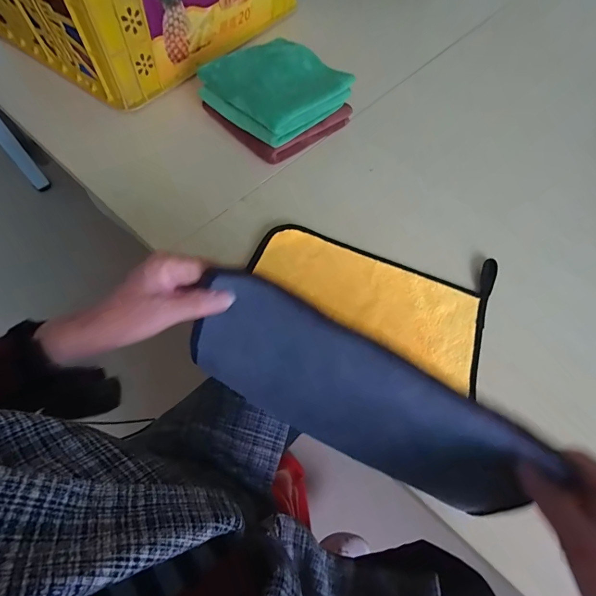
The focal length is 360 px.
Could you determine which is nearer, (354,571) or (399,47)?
(354,571)

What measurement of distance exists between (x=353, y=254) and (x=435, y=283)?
0.353 feet

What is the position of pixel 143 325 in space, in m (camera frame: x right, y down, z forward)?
(-0.118, 0.021, 0.274)

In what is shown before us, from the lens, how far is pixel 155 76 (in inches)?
23.46

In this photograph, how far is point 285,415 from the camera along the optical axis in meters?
0.338

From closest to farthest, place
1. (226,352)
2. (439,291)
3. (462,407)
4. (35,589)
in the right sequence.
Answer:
(35,589) → (462,407) → (226,352) → (439,291)

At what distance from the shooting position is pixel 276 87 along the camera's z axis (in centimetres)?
49.2

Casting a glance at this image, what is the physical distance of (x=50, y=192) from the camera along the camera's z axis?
1.687 m

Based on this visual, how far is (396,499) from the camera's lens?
36.65 inches

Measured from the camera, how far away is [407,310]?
0.425m

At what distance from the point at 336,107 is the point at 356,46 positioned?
228 millimetres

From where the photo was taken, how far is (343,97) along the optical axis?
21.22 inches

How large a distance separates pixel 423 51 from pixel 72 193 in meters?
1.665

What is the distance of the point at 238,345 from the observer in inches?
12.40

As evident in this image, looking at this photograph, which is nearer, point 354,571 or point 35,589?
point 35,589

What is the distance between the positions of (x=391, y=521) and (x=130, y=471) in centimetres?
88.9

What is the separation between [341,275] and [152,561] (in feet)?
1.089

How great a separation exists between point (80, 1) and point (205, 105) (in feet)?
0.614

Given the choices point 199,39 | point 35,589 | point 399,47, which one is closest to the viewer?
point 35,589

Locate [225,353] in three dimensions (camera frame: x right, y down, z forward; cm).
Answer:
(-6.6, 5.0, 32.5)

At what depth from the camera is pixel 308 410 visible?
319 mm

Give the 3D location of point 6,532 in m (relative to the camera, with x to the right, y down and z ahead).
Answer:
(-0.128, 0.103, 0.157)

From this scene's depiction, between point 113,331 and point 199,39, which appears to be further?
point 199,39
